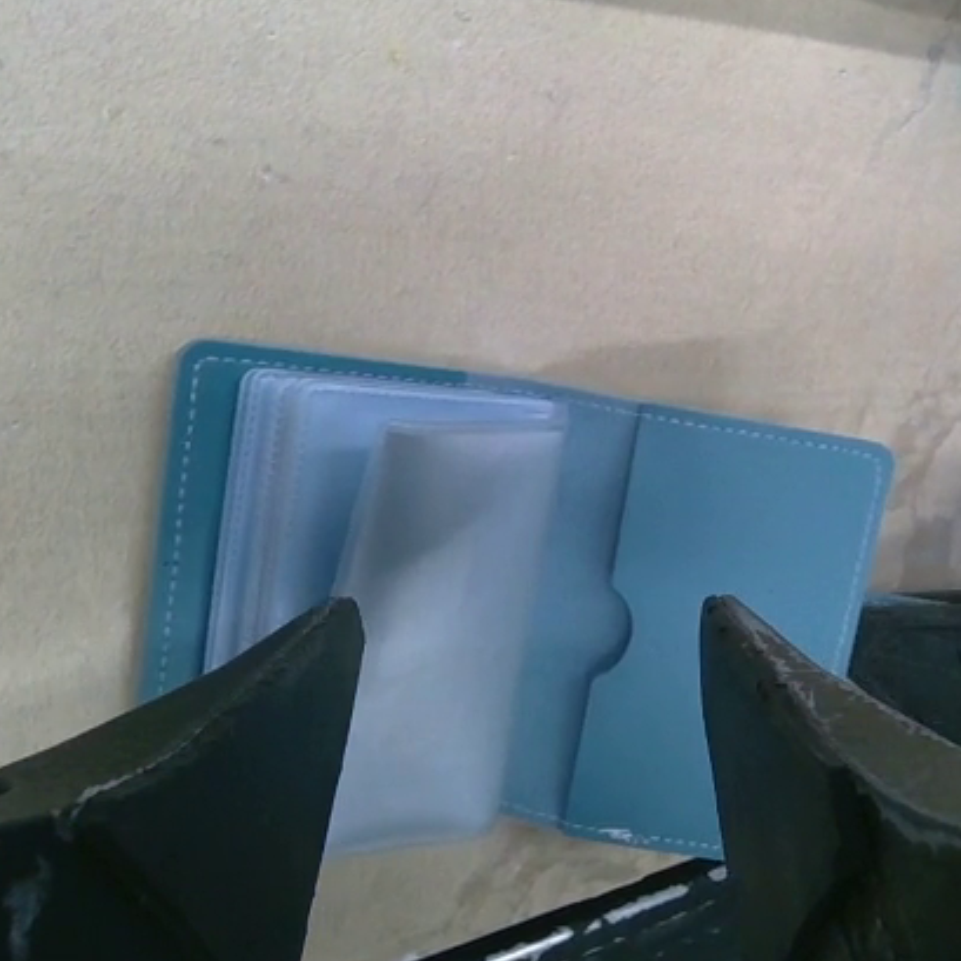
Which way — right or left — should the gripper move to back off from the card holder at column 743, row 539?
left

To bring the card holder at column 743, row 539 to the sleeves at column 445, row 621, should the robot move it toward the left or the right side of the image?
left

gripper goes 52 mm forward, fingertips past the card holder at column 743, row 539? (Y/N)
Y

